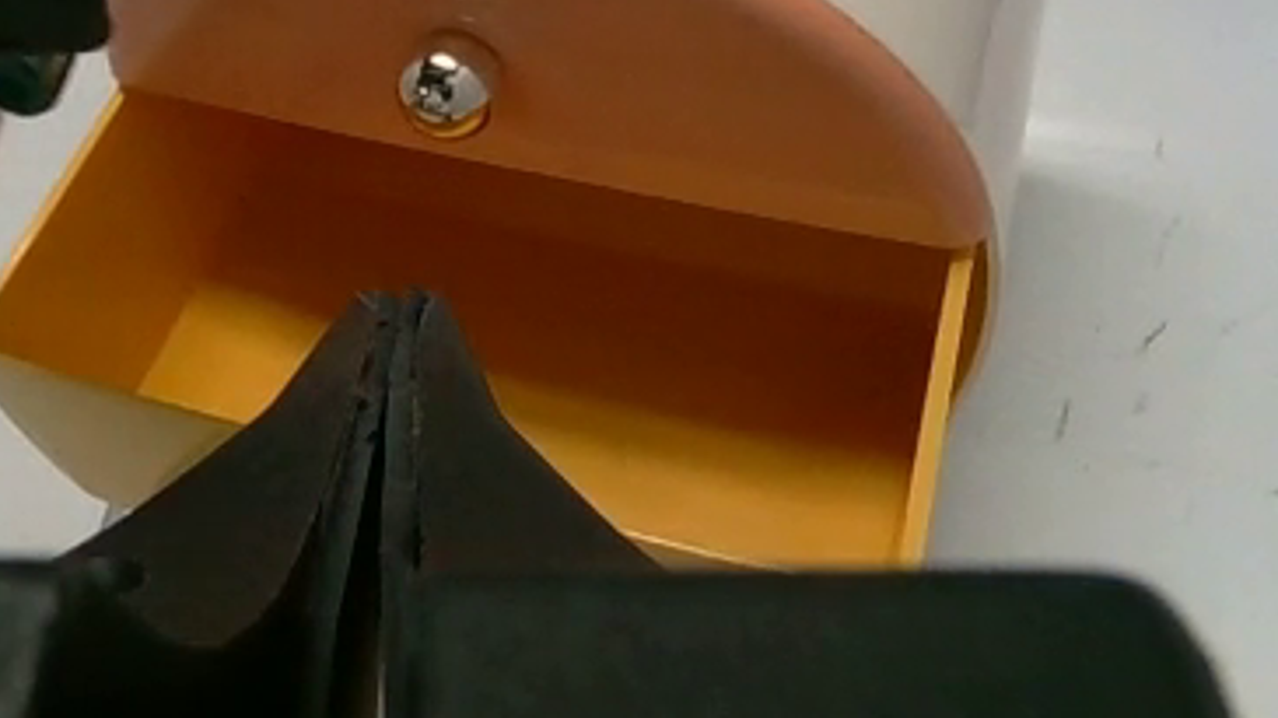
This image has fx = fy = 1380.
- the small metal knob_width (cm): 1.9
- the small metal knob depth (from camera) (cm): 28.2
